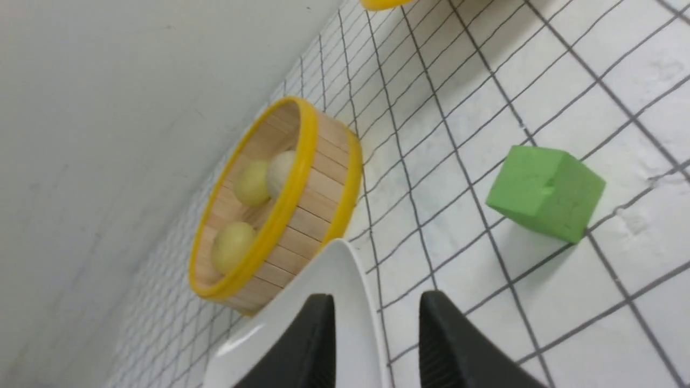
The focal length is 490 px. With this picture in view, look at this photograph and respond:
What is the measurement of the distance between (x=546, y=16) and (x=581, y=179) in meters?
0.160

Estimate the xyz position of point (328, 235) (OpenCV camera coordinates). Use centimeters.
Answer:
(-1.3, 3.1, 42.3)

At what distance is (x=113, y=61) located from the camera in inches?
27.94

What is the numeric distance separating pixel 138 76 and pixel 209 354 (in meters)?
0.429

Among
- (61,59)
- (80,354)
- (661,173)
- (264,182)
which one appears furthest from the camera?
(80,354)

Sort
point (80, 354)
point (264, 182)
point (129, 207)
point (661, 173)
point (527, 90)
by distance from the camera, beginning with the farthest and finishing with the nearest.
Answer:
point (80, 354)
point (129, 207)
point (264, 182)
point (527, 90)
point (661, 173)

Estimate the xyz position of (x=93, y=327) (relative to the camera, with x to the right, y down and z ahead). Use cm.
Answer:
(-56.2, 28.7, 110.2)

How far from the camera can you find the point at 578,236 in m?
0.247

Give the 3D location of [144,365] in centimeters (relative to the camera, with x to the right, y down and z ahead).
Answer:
(-29.9, 24.8, 73.5)

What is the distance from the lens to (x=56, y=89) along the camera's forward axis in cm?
72.3

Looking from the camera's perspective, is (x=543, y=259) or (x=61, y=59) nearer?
(x=543, y=259)

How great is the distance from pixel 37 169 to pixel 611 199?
2.790 ft

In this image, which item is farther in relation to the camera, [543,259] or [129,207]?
[129,207]

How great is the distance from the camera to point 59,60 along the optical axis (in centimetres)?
69.6

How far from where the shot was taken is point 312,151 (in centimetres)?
41.8

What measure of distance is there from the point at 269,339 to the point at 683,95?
0.344 meters

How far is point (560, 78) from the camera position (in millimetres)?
310

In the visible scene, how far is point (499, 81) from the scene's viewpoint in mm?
358

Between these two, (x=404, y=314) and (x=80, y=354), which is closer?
(x=404, y=314)

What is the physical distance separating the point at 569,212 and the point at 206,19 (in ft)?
1.976

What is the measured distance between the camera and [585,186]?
244mm

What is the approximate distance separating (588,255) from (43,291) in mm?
1075

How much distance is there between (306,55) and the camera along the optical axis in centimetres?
74.2
